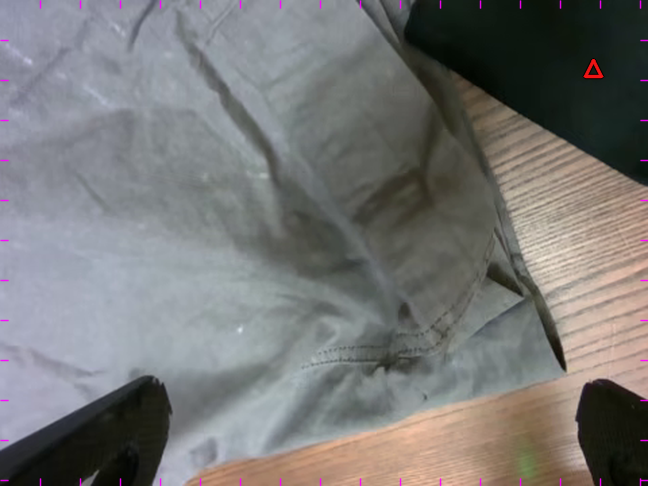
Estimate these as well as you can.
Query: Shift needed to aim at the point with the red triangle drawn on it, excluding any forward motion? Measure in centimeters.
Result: Right by 8.4 cm, up by 6.2 cm.
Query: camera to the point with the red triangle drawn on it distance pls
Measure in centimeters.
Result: About 16.6 cm.
